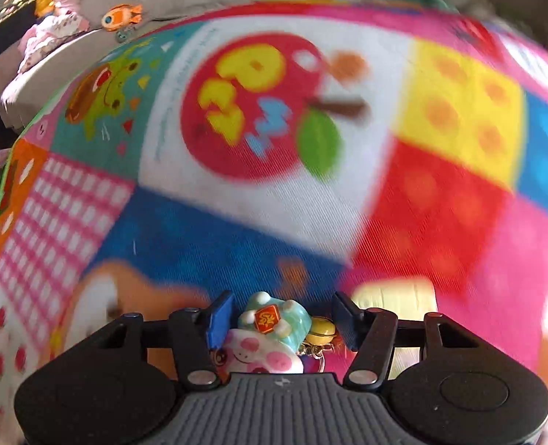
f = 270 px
range to the surface at (472, 144): 136 millimetres
range to the surface at (226, 441): 39 millimetres
range to the surface at (273, 251): 176 millimetres
range to the surface at (389, 405): 47 millimetres
range to the surface at (142, 150): 210 millimetres
range to the surface at (71, 339): 143 millimetres
distance from camera to the surface at (347, 70): 156 millimetres
spatial distance the surface at (347, 70) to the surface at (226, 441): 192 millimetres
